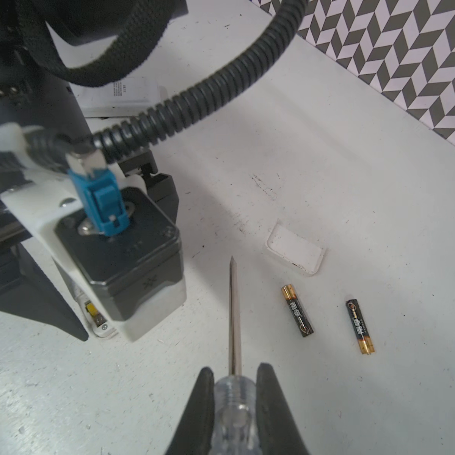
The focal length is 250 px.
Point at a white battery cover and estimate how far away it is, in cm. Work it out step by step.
Location: (295, 252)
Edge pixels: (270, 234), (320, 264)
Size in the image = √((320 - 270)² + (264 - 234)²) = 58 px
Physical size ≈ 5.6 cm
Distance from the camera = focal length · physical size / size in the image = 250 · 5.6 / 58 = 24.1 cm
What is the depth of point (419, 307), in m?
0.248
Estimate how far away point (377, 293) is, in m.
0.249
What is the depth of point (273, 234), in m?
0.261
